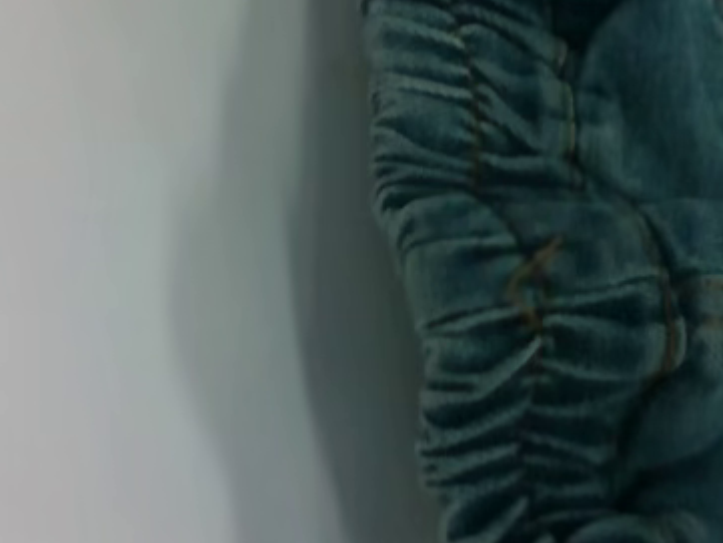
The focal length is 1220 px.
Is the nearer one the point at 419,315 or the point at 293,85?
the point at 419,315

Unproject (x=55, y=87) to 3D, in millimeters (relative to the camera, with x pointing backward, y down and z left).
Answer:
(-190, -28, 46)

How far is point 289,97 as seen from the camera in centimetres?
21.1

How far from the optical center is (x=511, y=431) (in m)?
0.187

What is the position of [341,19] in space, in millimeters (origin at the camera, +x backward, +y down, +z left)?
(-221, -46, 4)

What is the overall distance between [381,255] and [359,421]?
0.030 metres

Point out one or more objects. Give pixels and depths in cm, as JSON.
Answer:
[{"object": "waist", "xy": [509, 355], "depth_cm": 18.4}]

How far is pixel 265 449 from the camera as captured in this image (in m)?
0.190

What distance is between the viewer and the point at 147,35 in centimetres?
20.0

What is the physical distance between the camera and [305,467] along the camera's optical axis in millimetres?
193

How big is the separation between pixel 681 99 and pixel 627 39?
1.8 centimetres

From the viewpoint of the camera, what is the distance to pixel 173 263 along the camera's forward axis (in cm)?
19.1

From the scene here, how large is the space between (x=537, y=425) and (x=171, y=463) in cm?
5.6

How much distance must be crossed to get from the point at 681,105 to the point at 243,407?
4.32 inches

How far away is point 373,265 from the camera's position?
0.689 feet

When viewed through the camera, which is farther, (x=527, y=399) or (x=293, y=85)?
(x=293, y=85)

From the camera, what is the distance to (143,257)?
189 millimetres

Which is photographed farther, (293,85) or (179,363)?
(293,85)
